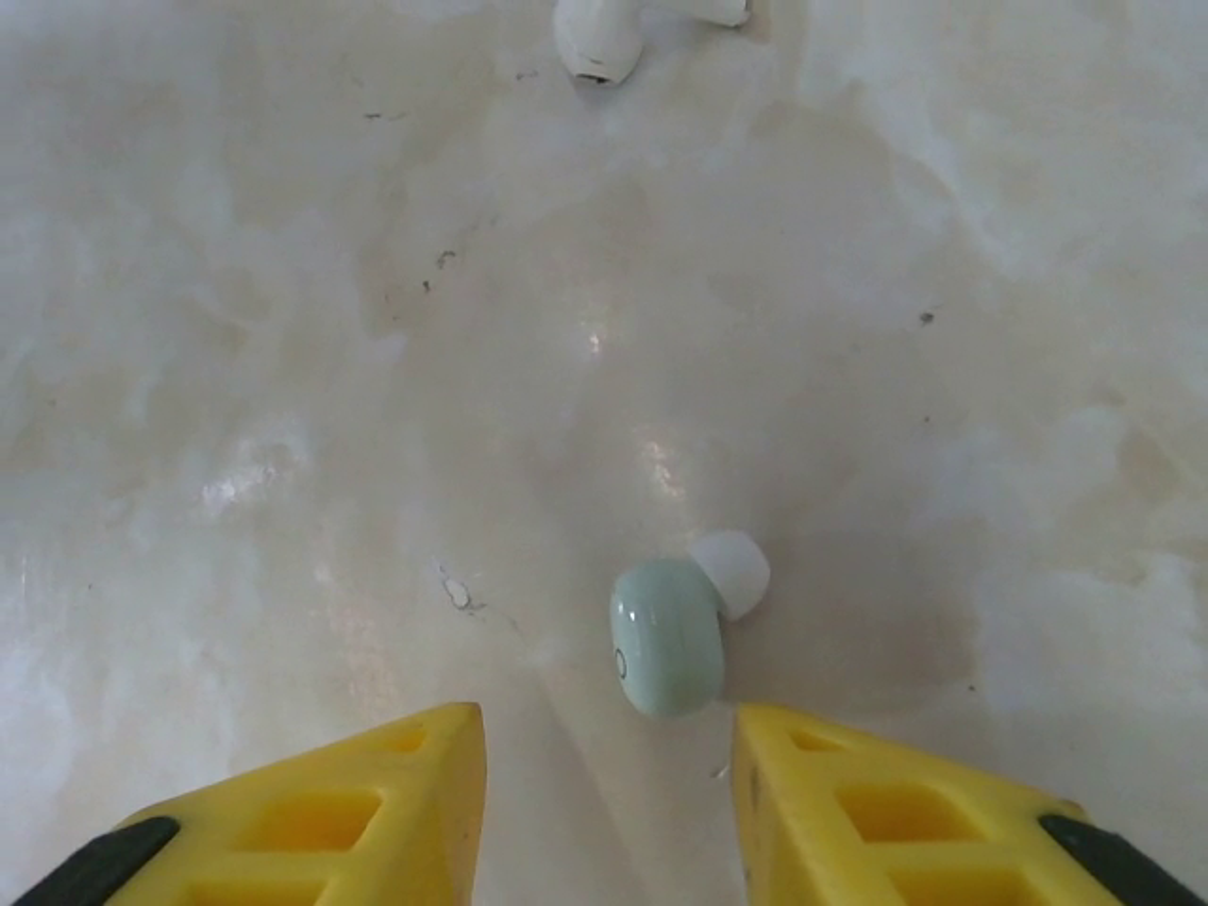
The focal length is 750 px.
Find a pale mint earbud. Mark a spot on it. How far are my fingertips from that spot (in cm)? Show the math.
Where the fingertips would meet: pixel (609, 741), depth ~ 9.3 cm
Pale mint earbud: pixel (669, 603), depth ~ 11.0 cm
Ahead = object depth - fingertip depth = 11.0 - 9.3 = 1.7 cm
Right of the fingertips ~ 0.9 cm
Down from the fingertips ~ -1.4 cm
Straight-line distance = sqrt(ahead**2 + right**2 + down**2) = sqrt(1.7**2 + 0.9**2 + (-1.4)**2) = 2.4 cm
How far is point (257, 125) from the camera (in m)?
0.143
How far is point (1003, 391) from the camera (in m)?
0.108
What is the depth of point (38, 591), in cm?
13.3
